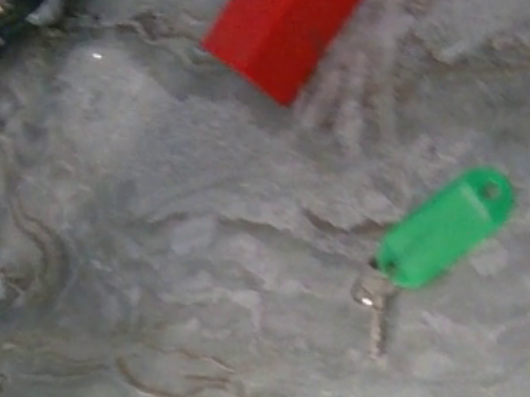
Were the photo reflected across its vertical midline, where would the green key near (464, 213) end up, left or right? -> left
Would the horizontal pixel coordinate of the centre be smaller than that of the green key near (464, 213)? -> yes
